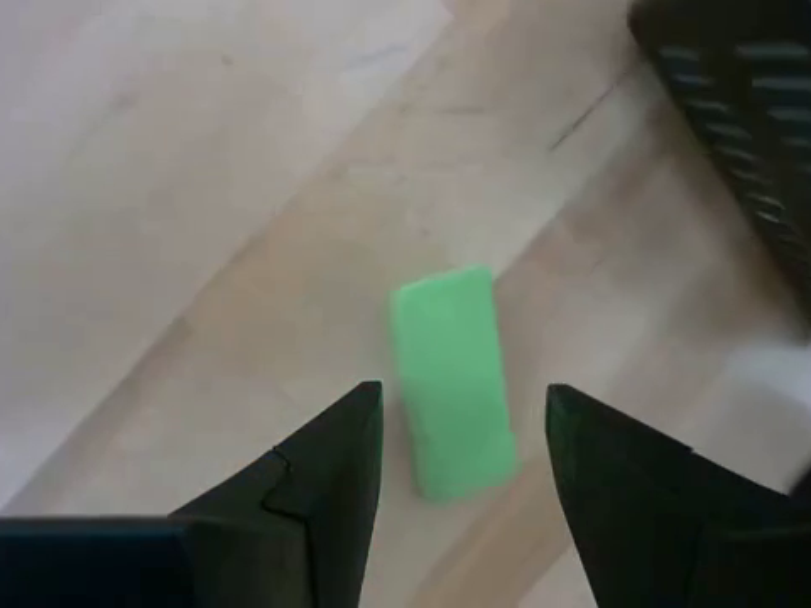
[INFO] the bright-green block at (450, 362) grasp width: 0.023m.
